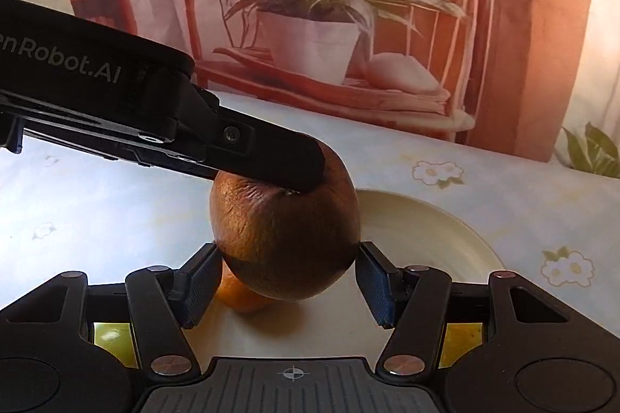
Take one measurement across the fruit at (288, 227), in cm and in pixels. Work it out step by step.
Real span: about 4.6 cm
Edges: (218, 247), (358, 208)
Apparent span = sqrt((358 - 218)^2 + (247 - 208)^2) = 145 px
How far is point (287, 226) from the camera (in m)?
0.114
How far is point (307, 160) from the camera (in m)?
0.112
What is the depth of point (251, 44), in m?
0.533
